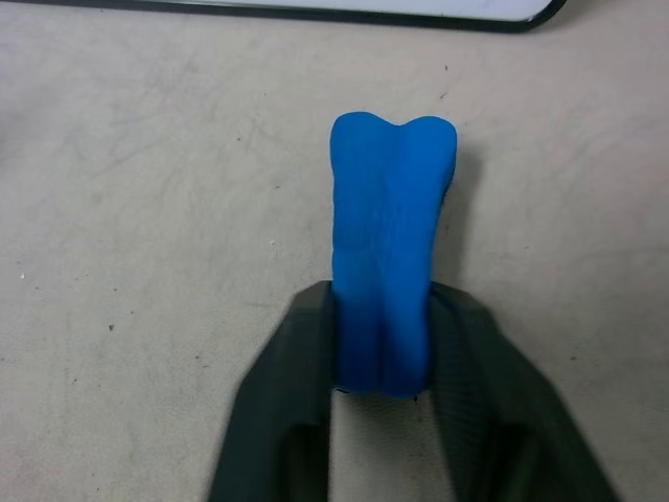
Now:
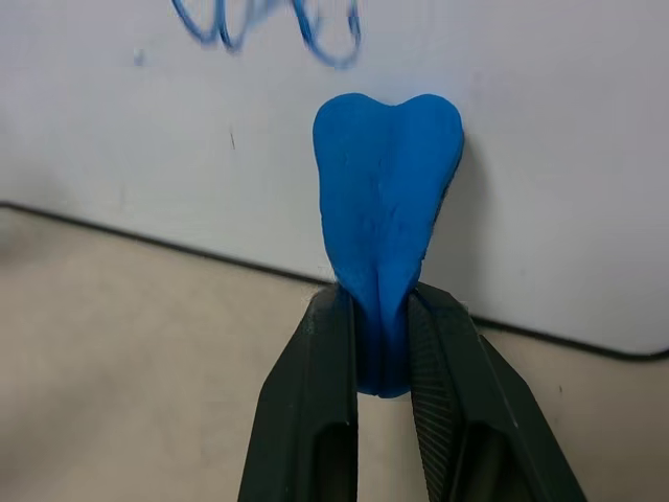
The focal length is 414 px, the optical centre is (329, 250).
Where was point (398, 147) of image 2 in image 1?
moved
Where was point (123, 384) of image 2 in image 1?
[39, 119]
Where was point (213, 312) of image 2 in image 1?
[116, 50]
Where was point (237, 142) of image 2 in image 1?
out of view
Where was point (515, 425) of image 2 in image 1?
on the gripper
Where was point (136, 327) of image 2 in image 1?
[45, 75]
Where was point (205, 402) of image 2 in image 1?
[115, 121]
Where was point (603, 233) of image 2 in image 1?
out of view
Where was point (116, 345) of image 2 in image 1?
[28, 91]
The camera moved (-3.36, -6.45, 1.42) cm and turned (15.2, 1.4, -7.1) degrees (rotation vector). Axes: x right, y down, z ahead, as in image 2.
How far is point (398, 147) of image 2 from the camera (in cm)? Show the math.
In image 1: it moved, so can't triangulate
Depth: about 9.4 cm
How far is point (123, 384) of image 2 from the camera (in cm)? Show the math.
In image 1: (39, 119)
Lens distortion: small
Corrected for the turn = (39, 119) rotated by (-15.2, -1.4, 7.1) degrees = (52, 198)
Shift in y = 198 - 384 = -186 px
Pixels from centre = 198 - 250 = -52 px
Depth = (focal length * move down - pixels from centre * move ahead) / shift = (414 * (-6.45) - (-52) * 1.42) / (-186) = (-2670.3 - (-73.84)) / (-186) = -2596.46 / (-186) = 14.0 cm
